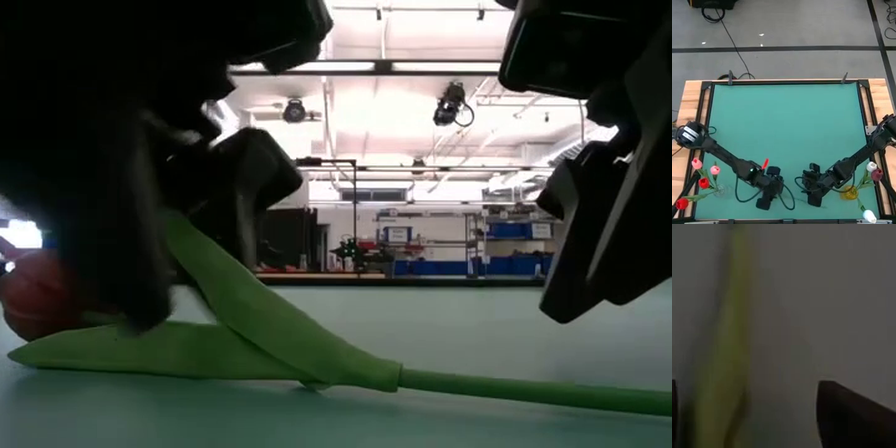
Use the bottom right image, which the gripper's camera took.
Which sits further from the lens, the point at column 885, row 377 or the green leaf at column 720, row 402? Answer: The point at column 885, row 377.
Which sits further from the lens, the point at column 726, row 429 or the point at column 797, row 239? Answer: The point at column 797, row 239.
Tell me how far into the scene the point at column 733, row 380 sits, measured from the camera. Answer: 12.0 centimetres.
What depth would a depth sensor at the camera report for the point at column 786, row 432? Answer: 12.9 centimetres.
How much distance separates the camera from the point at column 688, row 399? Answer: 12.0 centimetres.
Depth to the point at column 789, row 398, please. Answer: 13.2 centimetres.
